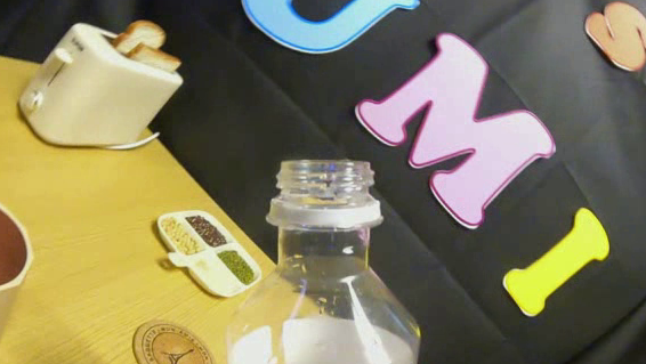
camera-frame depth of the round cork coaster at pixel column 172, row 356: 285 mm
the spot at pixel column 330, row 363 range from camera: 88 mm
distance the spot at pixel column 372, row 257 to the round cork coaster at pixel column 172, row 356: 491 mm
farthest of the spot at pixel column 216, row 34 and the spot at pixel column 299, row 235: The spot at pixel column 216, row 34
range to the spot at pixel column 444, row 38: 667 mm
